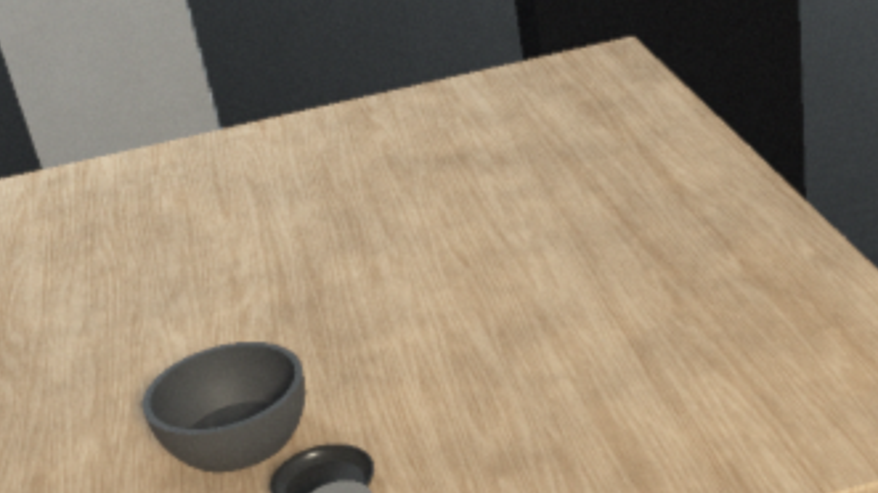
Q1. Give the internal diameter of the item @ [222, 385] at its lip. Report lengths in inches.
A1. 3

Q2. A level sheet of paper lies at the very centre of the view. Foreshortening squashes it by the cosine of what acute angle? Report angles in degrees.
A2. 63

